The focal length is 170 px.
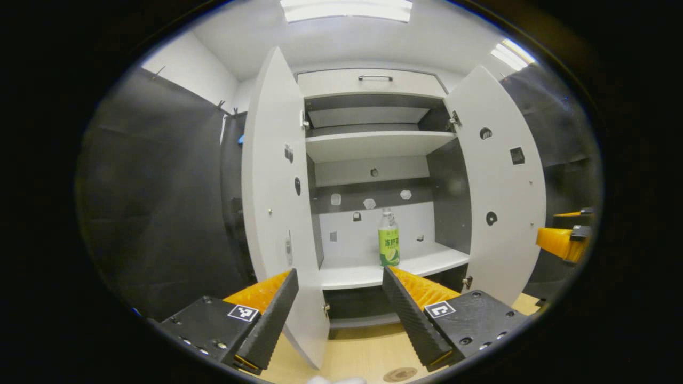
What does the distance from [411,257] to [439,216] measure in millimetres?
105

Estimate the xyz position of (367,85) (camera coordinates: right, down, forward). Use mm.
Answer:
(38, -179, 196)

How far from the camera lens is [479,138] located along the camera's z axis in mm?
151

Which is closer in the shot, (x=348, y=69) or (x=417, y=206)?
(x=348, y=69)

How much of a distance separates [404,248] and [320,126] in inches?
12.54

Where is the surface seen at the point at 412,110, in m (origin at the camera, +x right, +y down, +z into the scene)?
(0.130, -0.174, 0.253)

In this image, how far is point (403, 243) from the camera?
0.306m

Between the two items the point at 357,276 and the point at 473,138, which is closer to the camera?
the point at 473,138

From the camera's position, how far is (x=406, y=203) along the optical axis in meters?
0.309

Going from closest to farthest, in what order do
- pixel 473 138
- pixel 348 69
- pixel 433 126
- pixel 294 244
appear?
pixel 294 244, pixel 473 138, pixel 348 69, pixel 433 126

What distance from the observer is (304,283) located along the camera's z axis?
0.445 ft

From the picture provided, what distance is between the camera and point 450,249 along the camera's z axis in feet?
0.796

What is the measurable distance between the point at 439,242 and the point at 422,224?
0.188 feet

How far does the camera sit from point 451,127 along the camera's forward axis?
20.3 cm

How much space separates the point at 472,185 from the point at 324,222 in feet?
0.835

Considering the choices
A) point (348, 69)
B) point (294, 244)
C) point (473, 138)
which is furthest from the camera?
point (348, 69)

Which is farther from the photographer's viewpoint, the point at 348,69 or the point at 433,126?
the point at 433,126

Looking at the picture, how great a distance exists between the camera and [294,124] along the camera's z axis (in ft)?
0.490

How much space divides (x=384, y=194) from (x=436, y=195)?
0.105 m

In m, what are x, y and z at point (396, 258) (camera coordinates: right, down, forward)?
(0.078, 0.101, 0.213)

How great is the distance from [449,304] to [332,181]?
28.3 cm

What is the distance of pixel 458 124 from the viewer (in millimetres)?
184

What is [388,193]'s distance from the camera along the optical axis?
310mm
